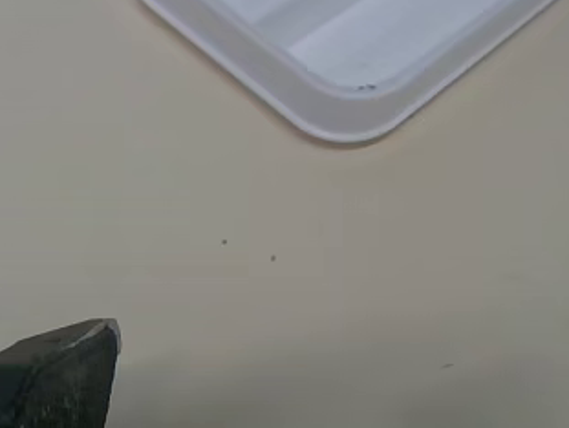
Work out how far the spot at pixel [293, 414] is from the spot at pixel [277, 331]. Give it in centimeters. around 2 cm
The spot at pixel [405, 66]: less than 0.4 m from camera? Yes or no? yes
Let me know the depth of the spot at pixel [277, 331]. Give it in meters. around 0.14 m
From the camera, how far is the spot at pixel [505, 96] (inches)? around 8 in
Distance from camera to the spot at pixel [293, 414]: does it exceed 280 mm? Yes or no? no
